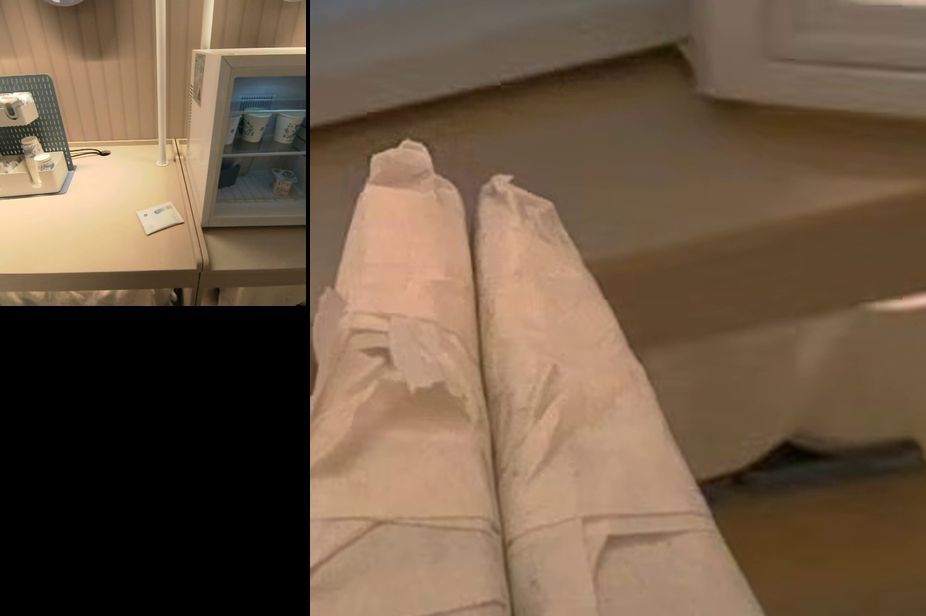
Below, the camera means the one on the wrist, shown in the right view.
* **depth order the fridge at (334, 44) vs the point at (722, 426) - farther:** the point at (722, 426)
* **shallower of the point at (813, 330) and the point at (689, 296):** the point at (689, 296)
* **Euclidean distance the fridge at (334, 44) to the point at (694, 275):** 21 cm
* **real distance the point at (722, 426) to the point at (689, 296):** 34 cm
